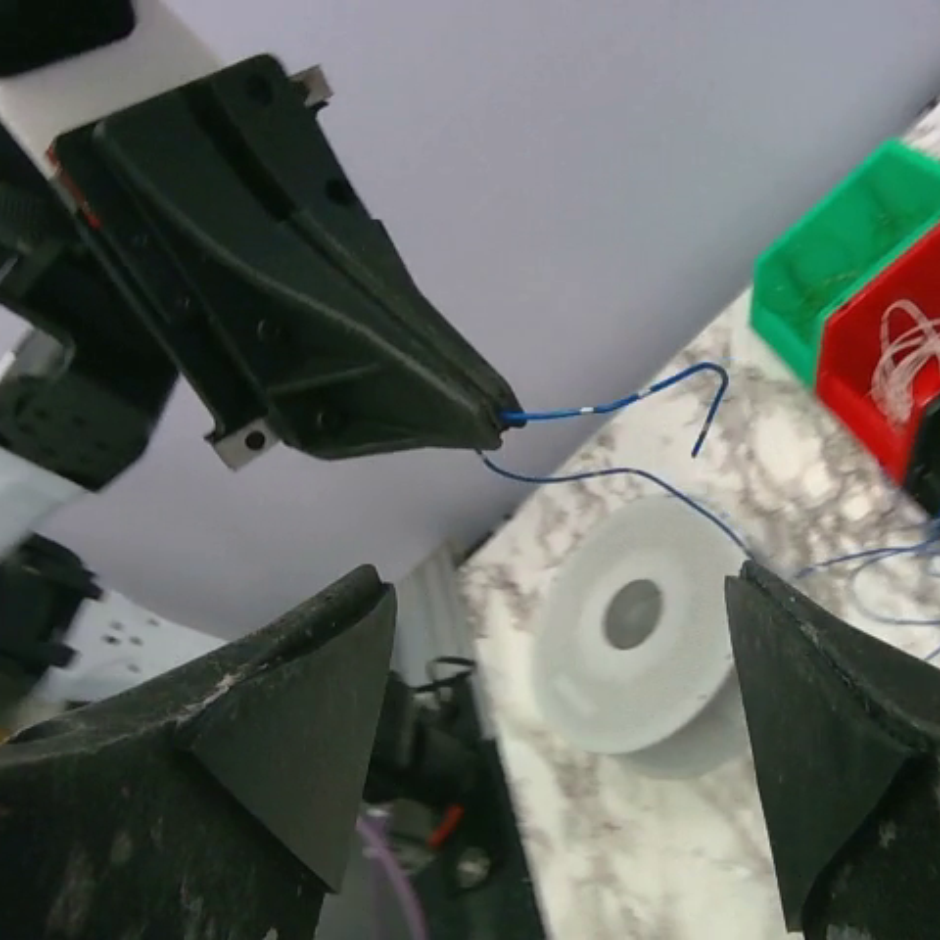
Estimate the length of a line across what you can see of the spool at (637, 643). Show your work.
Physical size: about 20.0 cm
Edge pixels: (636, 502), (639, 770)
Size in pixels = sqrt((639 - 636)^2 + (770 - 502)^2) = 268 px
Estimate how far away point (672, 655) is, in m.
0.51
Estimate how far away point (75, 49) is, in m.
0.19
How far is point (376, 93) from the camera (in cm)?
62.7
